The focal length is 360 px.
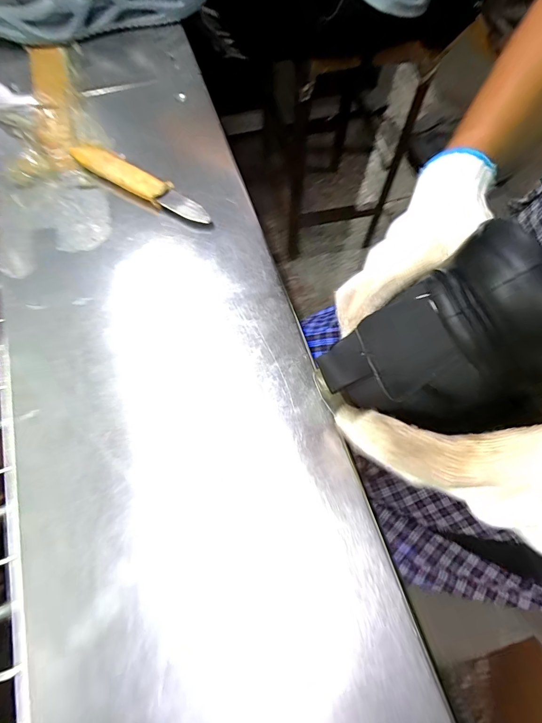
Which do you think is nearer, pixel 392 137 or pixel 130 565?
pixel 130 565

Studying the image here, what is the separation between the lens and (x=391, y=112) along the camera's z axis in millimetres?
1397

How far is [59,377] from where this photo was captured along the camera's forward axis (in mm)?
283

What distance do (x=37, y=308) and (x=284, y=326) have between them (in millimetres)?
211

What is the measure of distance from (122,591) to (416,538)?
0.267 meters

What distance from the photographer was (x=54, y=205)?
1.123ft

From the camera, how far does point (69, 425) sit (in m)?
0.270

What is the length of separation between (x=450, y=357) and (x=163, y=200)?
283 millimetres

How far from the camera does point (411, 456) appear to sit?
0.178m

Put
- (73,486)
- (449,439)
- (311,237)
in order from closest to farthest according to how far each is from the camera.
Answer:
(449,439)
(73,486)
(311,237)

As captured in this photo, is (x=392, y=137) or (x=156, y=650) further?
(x=392, y=137)

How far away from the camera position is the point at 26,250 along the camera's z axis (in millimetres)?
324

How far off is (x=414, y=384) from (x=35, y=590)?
26.8 cm

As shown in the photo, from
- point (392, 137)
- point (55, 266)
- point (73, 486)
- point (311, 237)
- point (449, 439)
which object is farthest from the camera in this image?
point (392, 137)

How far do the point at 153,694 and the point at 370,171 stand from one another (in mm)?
1470

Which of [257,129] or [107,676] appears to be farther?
[257,129]

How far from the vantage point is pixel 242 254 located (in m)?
0.324

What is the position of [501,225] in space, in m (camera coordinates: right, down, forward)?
(0.125, -0.074, 0.192)

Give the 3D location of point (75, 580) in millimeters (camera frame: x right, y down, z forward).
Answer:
(-127, 141, 233)

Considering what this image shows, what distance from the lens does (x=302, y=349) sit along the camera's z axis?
290 millimetres

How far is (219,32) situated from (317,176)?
2.333 ft

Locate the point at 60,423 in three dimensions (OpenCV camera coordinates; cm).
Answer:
(-15.9, 4.6, 27.0)

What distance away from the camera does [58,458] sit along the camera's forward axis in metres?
0.260
